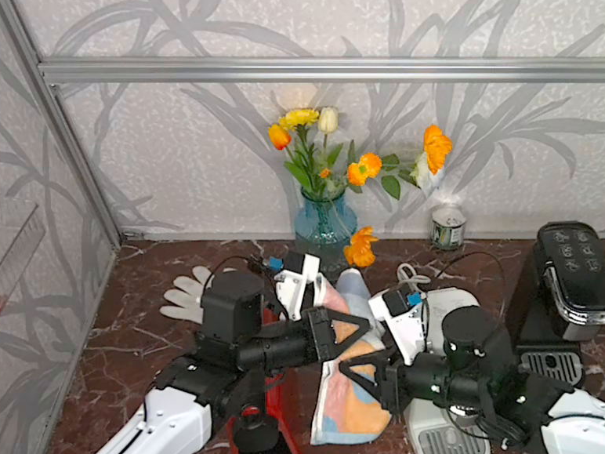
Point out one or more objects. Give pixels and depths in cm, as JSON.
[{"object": "small green can", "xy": [448, 226], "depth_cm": 118.0}, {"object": "blue glass vase with flowers", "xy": [324, 220], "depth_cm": 106.8}]
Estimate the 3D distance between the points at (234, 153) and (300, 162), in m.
0.160
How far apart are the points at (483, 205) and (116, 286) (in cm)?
77.4
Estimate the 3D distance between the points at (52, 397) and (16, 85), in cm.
53.5
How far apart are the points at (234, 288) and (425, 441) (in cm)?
45.0
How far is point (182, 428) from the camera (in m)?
0.544
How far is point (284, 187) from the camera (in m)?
1.179
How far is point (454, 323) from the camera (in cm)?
62.9
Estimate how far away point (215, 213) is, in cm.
122.9
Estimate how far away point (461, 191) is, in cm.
119.7
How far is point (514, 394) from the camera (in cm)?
63.2
